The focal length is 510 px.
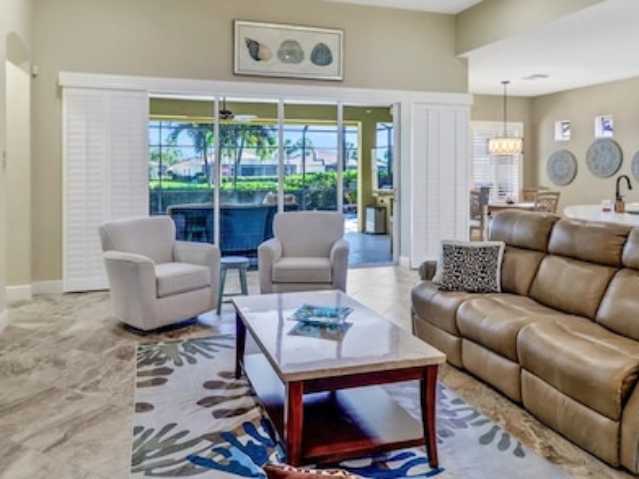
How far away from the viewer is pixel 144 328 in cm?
387

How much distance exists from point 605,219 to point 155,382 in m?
3.70

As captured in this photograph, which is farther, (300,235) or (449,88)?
(449,88)

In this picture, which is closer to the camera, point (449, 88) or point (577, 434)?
point (577, 434)

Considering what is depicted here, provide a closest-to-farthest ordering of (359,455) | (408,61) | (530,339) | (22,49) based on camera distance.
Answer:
1. (359,455)
2. (530,339)
3. (22,49)
4. (408,61)

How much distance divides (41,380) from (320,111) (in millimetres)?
4634

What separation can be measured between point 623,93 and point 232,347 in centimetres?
825

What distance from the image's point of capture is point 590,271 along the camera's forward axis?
312 cm

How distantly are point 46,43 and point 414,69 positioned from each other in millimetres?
4339

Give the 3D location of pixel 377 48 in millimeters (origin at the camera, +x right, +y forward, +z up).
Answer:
(726, 6334, 2433)

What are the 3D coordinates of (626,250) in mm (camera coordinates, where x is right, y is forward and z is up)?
(1724, 2963, -51)

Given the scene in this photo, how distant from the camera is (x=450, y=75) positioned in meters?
6.75

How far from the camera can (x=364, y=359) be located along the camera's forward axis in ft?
7.30

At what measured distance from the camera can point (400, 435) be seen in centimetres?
231

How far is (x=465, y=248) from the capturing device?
3.60 metres

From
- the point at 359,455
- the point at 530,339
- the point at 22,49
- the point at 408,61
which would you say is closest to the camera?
the point at 359,455

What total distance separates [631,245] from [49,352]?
12.4 ft

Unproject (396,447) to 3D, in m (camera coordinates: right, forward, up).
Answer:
(0.32, 2.26, -0.88)

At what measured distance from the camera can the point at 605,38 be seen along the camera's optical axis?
599 centimetres

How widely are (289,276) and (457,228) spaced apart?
3278 mm

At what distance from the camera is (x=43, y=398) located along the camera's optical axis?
286cm

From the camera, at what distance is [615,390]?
2.25 metres

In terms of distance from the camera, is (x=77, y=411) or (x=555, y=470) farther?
(x=77, y=411)
